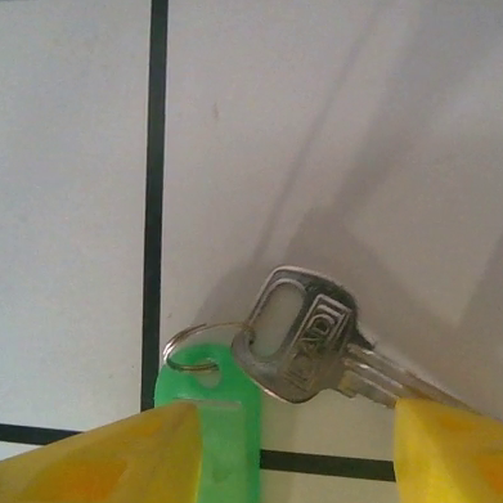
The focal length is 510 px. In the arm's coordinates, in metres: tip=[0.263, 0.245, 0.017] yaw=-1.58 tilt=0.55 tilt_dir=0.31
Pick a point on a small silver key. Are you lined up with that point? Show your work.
Small silver key: pixel (324, 353)
Where the gripper would land: (303, 416)
Gap right in the picture ~ 0.005 m
Gap up in the picture ~ 0.012 m
Picture right, in the arm's axes = (cos(yaw), sin(yaw)) = (cos(-1.58), sin(-1.58)) = (-0.009, -1.000)
Picture up, in the arm's axes = (-sin(yaw), cos(yaw)) = (1.000, -0.009)
Move = gap right * picture right + gap up * picture up = 0.005 * (-0.009, -1.000) + 0.012 * (1.000, -0.009) = (0.012, -0.005) m
Goal = tip + move = (0.263, 0.245) + (0.012, -0.005) = (0.275, 0.240) m
Distance to move = sqrt(0.012**2 + (-0.005)**2) = 0.013 m
Lined up (within 0.02 m)? 0.013 < 0.02, so yes
